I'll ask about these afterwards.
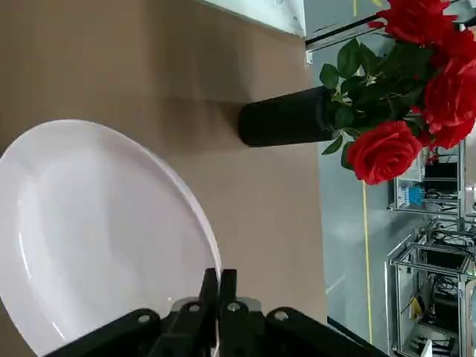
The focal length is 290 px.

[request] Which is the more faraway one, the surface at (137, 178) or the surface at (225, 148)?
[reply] the surface at (225, 148)
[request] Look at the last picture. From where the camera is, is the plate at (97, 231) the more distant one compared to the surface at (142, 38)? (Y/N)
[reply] N
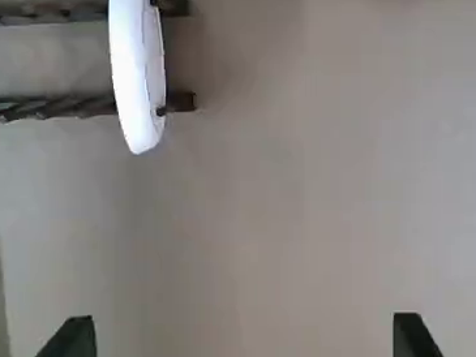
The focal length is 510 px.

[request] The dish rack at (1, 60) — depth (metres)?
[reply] 0.600 m
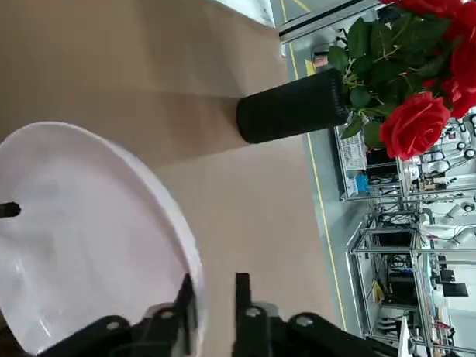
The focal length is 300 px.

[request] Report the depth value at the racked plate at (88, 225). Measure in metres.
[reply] 0.169 m
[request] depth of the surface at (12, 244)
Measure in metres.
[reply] 0.190 m
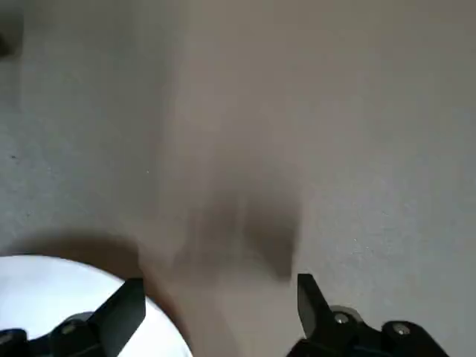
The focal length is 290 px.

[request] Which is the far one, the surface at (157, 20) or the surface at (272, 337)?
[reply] the surface at (272, 337)
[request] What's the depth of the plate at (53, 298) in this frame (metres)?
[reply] 0.157 m
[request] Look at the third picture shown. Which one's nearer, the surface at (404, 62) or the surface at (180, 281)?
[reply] the surface at (180, 281)
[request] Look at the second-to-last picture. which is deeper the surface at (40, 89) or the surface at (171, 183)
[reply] the surface at (171, 183)
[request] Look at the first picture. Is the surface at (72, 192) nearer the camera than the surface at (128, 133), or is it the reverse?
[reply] the surface at (72, 192)
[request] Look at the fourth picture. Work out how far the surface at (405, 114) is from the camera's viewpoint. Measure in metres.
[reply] 0.151 m
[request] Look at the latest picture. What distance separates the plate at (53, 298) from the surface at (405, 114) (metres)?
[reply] 0.214 m
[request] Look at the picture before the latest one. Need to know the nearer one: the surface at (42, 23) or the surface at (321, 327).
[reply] the surface at (321, 327)
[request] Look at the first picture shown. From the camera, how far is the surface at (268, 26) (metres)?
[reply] 0.671 m
